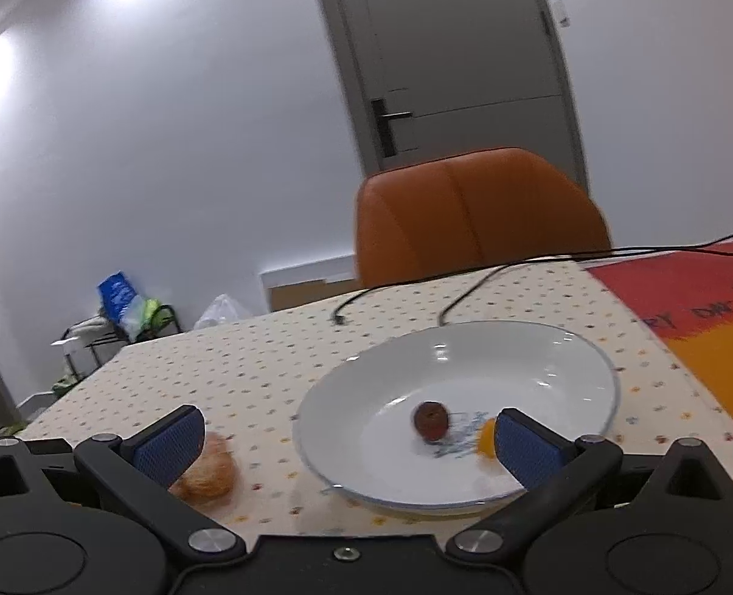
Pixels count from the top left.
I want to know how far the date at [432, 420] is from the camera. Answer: roughly 29.0 cm
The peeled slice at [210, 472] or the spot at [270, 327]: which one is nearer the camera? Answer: the peeled slice at [210, 472]
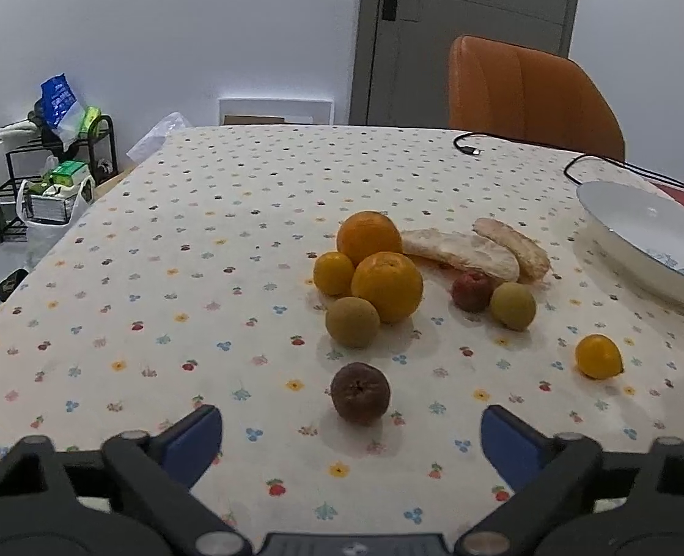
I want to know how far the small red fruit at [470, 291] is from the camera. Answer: roughly 26.5 cm
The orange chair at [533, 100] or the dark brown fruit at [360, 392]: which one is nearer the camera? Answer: the dark brown fruit
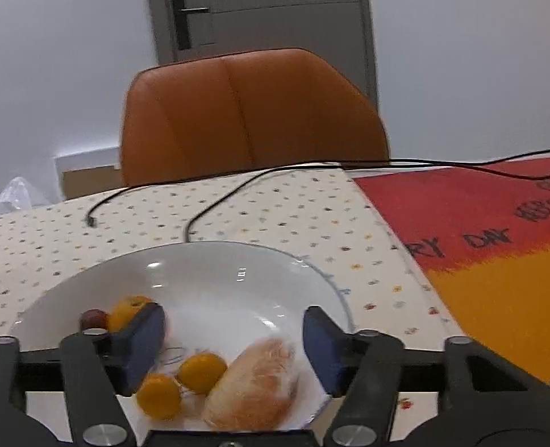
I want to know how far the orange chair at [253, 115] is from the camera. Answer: roughly 74.5 cm
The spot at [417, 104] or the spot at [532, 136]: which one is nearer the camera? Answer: the spot at [532, 136]
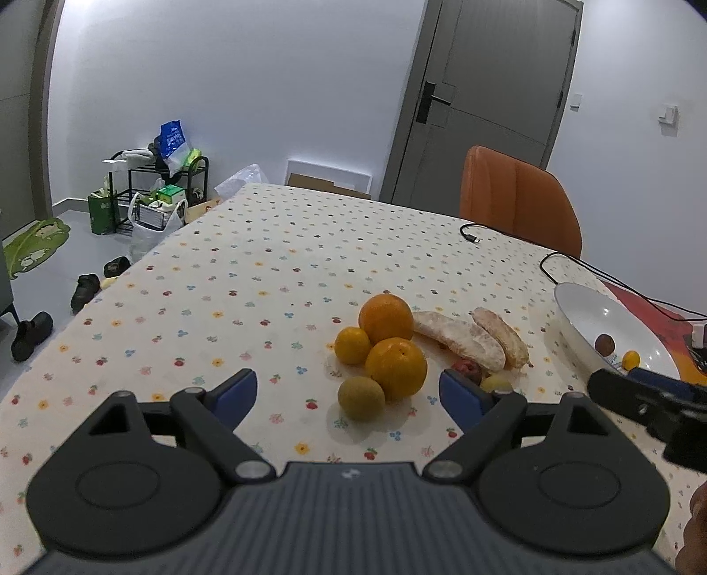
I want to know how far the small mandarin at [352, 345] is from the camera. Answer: roughly 22.0 cm
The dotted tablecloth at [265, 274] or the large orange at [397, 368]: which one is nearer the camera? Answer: the large orange
